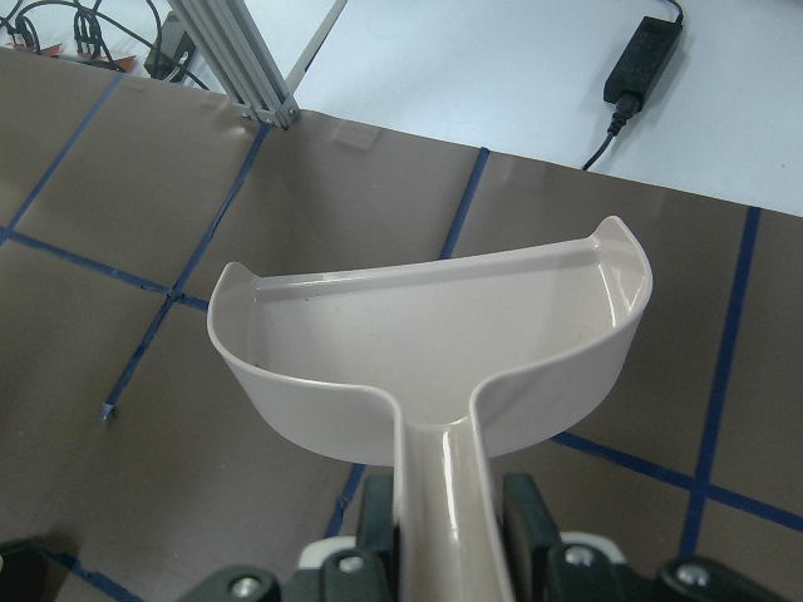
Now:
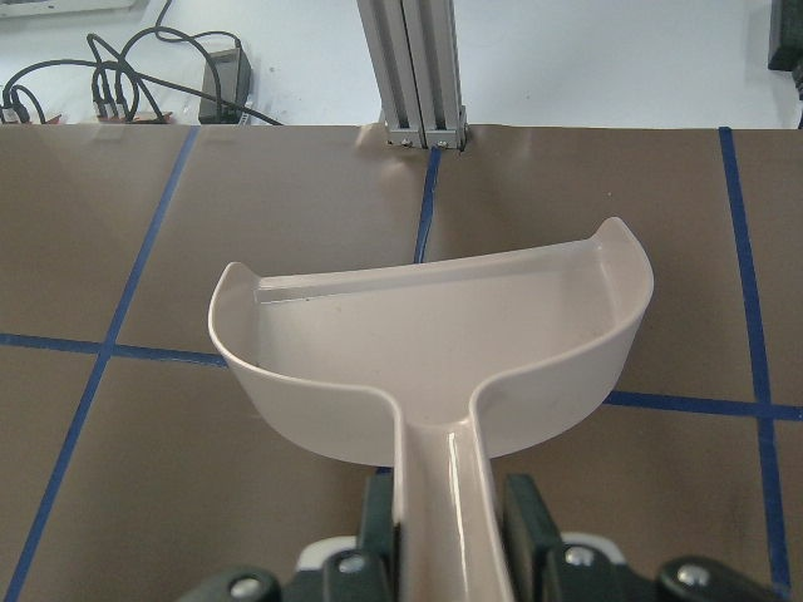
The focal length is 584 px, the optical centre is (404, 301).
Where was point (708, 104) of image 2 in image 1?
[538, 124]
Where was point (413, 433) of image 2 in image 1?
moved
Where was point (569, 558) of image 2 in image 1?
on the gripper
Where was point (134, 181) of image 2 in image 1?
[65, 111]
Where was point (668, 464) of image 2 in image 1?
hidden
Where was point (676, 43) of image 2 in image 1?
[542, 62]
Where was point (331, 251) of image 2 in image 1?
[170, 193]
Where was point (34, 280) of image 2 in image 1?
out of view
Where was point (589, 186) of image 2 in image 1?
[367, 178]
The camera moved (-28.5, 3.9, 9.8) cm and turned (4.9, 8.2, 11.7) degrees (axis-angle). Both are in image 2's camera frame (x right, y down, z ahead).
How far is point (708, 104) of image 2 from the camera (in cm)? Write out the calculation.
Same point in image 1: (538, 124)
Lens distortion: small
With the camera's turn undone = (538, 124) rotated by (-4.9, -8.2, -11.7) degrees = (419, 166)
Disparity in x = 419 - 708 = -289 px
Pixels from centre = 419 - 404 = 15 px
Depth = (focal length * move right - pixels from centre * move ahead) / disparity = (584 * (-28.5) - 15 * 9.8) / (-289) = (-16644 - 147) / (-289) = -16791 / (-289) = 58.1 cm
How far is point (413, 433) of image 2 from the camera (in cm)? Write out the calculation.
Same point in image 1: it moved, so can't triangulate
Estimated depth: about 17.1 cm
